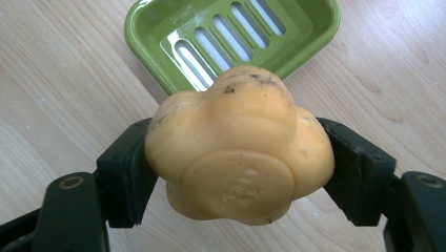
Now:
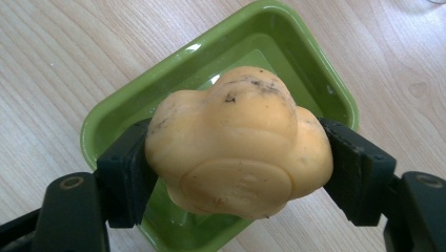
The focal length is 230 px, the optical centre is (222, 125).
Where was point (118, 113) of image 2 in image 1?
[150, 14]
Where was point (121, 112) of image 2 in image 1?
[153, 14]
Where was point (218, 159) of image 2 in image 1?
moved
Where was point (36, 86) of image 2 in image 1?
[76, 10]
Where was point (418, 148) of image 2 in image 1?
[393, 61]
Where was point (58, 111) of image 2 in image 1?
[95, 31]
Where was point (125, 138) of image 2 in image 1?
on the gripper
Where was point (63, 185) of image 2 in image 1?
on the gripper
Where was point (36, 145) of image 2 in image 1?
[78, 58]
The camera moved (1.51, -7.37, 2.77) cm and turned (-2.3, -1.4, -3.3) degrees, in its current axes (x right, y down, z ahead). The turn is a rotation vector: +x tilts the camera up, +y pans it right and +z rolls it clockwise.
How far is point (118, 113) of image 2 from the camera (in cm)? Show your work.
In image 1: (150, 14)
Lens distortion: small
With the camera's turn undone = (150, 14) rotated by (2.3, 1.4, 3.3) degrees = (162, -1)
Disparity in y = -1 − 113 = -114 px
Pixels from centre = -1 − 125 = -126 px
Depth = (focal length × move down − pixels from centre × move ahead) ÷ disparity = (230 × (-7.37) − (-126) × 2.77) ÷ (-114) = (-1695.1 − (-349.02)) ÷ (-114) = -1346.08 ÷ (-114) = 11.8 cm
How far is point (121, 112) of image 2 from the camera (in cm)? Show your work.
In image 1: (153, 14)
Lens distortion: small
With the camera's turn undone = (153, 14) rotated by (2.3, 1.4, 3.3) degrees = (165, -1)
Disparity in y = -1 − 112 = -113 px
Pixels from centre = -1 − 125 = -126 px
Depth = (focal length × move down − pixels from centre × move ahead) ÷ disparity = (230 × (-7.37) − (-126) × 2.77) ÷ (-113) = (-1695.1 − (-349.02)) ÷ (-113) = -1346.08 ÷ (-113) = 11.9 cm
